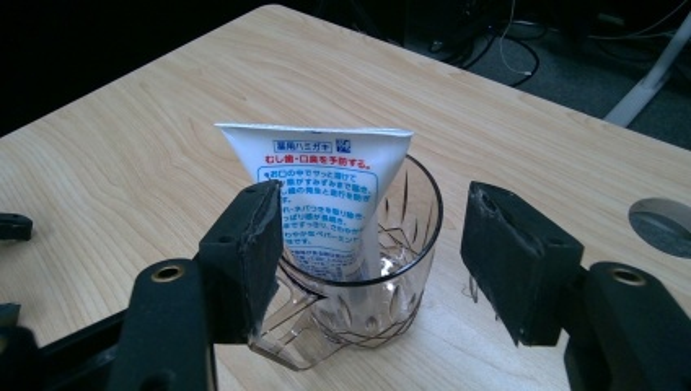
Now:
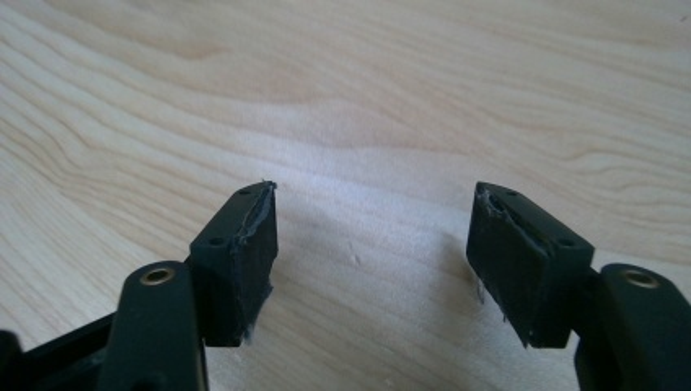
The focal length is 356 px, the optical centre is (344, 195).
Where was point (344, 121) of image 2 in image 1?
out of view
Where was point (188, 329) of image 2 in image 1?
on the gripper
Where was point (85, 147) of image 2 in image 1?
out of view
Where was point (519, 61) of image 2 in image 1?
out of view
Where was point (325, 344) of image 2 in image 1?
out of view
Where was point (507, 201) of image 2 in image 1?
on the gripper
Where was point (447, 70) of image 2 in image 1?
out of view
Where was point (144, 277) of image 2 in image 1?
on the gripper
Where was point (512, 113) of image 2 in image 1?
out of view
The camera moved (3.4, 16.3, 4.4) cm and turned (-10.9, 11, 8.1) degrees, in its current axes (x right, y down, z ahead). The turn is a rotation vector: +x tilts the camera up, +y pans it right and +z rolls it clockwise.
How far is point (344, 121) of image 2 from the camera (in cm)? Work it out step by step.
Same point in image 1: out of view, so can't triangulate
Depth ≈ 13.5 cm
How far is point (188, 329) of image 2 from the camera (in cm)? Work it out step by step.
Same point in image 1: it moves with the camera, so can't triangulate
Depth ≈ 5.3 cm
